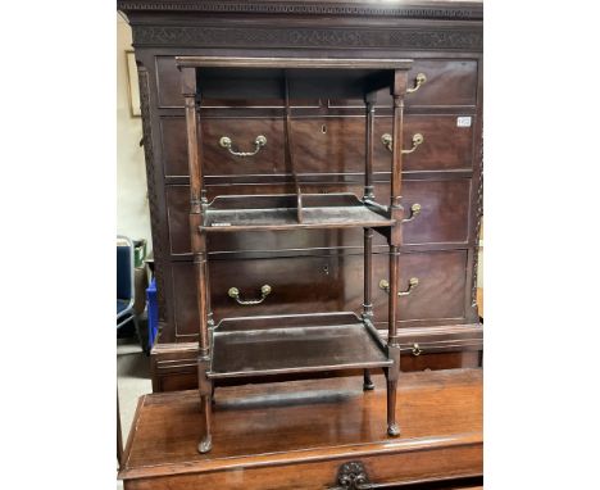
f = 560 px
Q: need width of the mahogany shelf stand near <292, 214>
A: 0.52 meters
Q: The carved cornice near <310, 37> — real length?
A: 0.94 meters
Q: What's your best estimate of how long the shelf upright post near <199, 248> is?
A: 0.87 meters
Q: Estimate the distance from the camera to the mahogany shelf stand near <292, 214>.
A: 1.39 meters
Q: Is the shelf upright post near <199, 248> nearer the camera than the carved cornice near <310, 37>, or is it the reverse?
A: the shelf upright post
